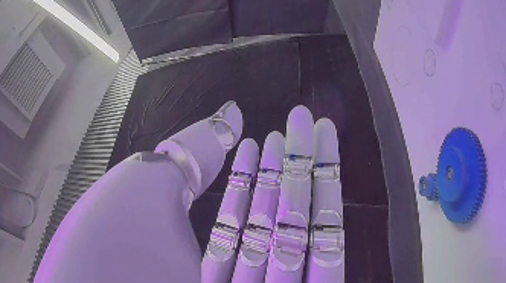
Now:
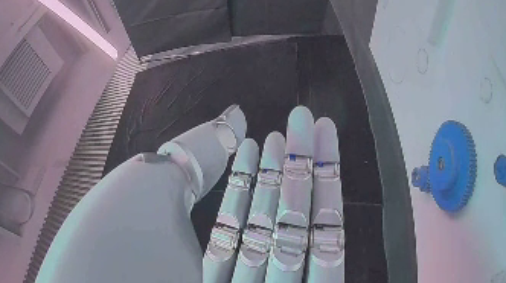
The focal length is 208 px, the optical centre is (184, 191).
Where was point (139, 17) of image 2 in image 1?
[140, 20]
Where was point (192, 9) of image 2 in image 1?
[193, 11]
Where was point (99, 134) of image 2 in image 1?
[101, 137]
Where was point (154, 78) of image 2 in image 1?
[155, 80]
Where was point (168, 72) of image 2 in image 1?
[169, 74]
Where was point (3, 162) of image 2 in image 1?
[6, 166]
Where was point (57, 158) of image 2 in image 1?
[59, 162]
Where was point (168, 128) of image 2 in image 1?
[169, 131]
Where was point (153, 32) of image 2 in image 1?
[153, 34]
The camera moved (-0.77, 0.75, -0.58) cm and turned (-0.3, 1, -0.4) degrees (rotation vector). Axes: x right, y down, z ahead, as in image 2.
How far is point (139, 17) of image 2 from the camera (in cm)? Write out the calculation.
In image 1: (140, 20)
Lens distortion: too large to triangulate
Depth by eye: about 111.0 cm
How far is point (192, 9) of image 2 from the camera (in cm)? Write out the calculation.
In image 1: (193, 11)
Lens distortion: too large to triangulate
Depth by eye: about 104.3 cm
